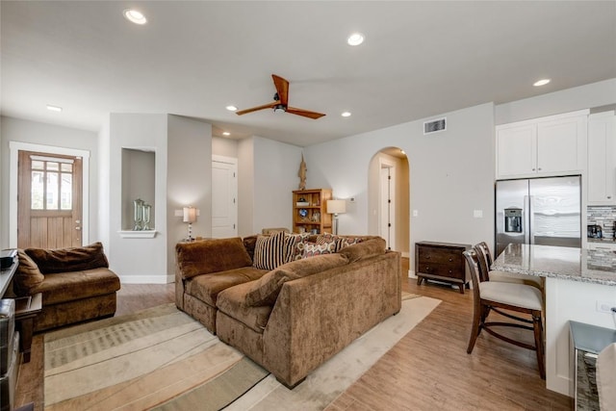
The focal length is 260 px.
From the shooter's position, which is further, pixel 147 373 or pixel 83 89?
pixel 83 89

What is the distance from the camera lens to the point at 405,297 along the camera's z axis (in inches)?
145

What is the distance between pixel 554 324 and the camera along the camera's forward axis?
68.0 inches

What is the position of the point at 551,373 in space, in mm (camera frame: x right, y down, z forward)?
(1680, 1160, 1773)

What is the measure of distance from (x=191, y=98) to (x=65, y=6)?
5.81 ft

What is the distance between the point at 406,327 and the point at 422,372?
0.76m

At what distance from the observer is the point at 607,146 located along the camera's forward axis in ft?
10.6

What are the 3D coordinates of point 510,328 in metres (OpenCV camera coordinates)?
(2.12, 1.29, 2.70)

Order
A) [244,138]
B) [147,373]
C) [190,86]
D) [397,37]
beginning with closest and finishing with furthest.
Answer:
[147,373] < [397,37] < [190,86] < [244,138]

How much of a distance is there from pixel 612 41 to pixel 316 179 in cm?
498

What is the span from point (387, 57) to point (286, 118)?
2269 mm

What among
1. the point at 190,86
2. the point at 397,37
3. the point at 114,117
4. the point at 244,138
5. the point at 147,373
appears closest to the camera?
the point at 147,373

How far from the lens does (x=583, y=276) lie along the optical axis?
1.54 metres

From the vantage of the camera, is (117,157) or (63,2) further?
(117,157)

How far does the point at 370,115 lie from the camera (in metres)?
4.57

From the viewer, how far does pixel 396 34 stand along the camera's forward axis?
240cm

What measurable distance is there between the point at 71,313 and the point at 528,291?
4.45 meters

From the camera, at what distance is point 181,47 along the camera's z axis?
2.60 m

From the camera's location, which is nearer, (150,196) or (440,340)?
(440,340)

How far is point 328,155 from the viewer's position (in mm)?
6285

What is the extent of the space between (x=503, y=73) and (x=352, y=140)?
302cm

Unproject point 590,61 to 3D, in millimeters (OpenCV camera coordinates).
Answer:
(3153, -1611, 2875)

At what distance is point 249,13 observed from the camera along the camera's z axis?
7.03 ft
